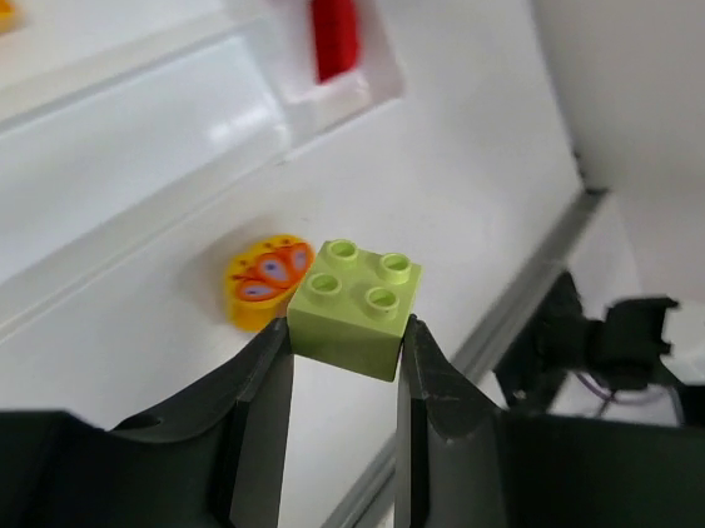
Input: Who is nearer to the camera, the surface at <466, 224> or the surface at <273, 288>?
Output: The surface at <273, 288>
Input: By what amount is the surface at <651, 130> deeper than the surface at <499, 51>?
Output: 9.5 cm
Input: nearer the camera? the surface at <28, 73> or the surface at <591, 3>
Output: The surface at <28, 73>
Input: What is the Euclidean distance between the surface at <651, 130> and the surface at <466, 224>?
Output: 33.8 cm
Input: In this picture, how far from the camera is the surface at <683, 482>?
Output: 3.3 cm
